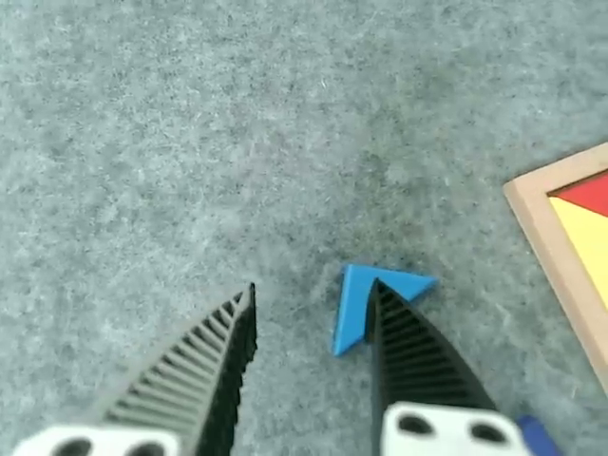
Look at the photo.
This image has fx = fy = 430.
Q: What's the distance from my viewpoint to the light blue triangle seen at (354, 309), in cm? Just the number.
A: 15.9
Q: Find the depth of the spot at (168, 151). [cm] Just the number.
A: 18.3
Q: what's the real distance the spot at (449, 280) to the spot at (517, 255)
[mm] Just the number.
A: 29
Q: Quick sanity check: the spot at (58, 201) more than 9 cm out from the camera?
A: Yes
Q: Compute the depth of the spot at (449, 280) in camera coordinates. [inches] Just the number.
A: 6.6
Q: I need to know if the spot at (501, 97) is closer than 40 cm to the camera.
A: Yes
